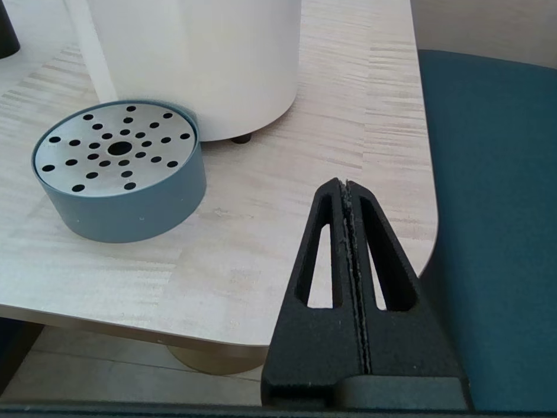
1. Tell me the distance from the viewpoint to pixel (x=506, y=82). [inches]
~39.2 in.
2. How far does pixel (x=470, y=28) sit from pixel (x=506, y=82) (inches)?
~9.4 in.
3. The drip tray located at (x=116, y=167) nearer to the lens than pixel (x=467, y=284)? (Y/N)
Y.
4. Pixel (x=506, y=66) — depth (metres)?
~1.058 m.
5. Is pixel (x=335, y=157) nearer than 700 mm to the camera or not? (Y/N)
Y.
